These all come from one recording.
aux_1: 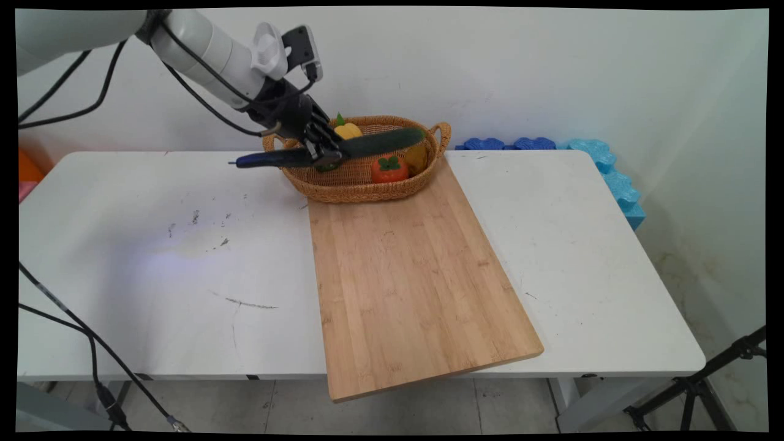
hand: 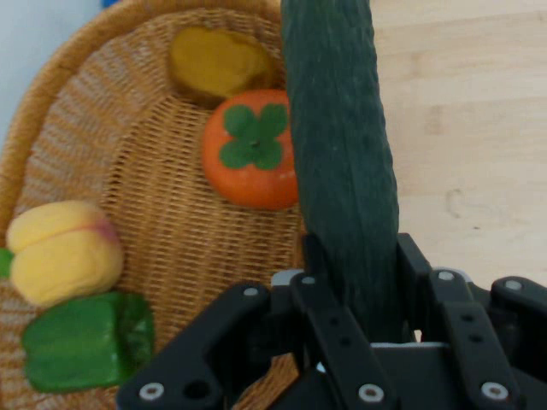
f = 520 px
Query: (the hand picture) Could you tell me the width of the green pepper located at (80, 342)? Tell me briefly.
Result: Around 6cm across.
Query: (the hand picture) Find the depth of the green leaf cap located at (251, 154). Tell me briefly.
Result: It's 34cm away.
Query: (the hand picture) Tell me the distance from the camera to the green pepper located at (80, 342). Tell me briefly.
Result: It's roughly 34cm from the lens.
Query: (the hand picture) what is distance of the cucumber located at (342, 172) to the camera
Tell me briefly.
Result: 18cm from the camera.
